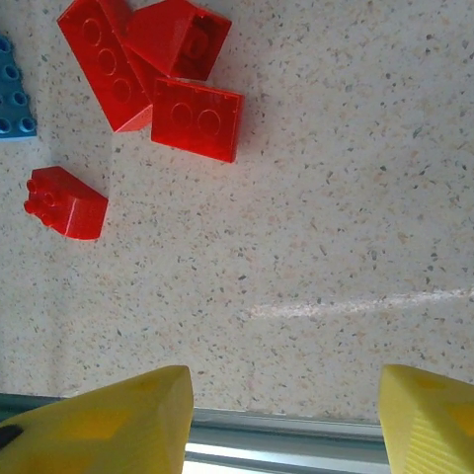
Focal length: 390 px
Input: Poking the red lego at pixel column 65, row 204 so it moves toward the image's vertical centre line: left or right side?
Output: Left.
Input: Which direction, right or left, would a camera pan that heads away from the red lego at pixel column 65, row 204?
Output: Right.
